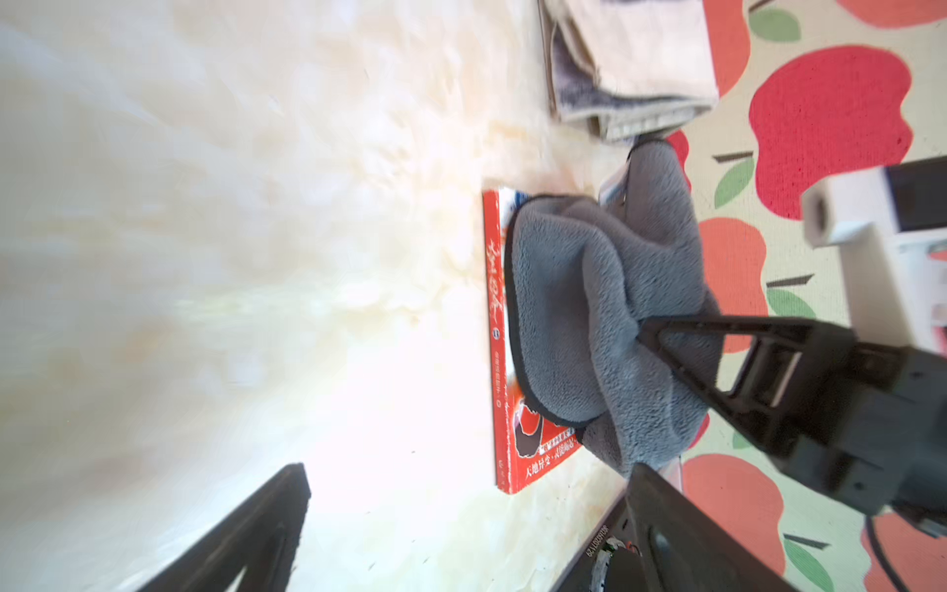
Seen from the camera, would moving leftward make the gripper's sideways miss of the book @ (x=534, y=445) worse?
A) no
B) yes
-> B
If you had to nudge the book into the gripper's reach, which direction, left or right, in the camera frame would you nudge it?
A) left
B) right
-> A
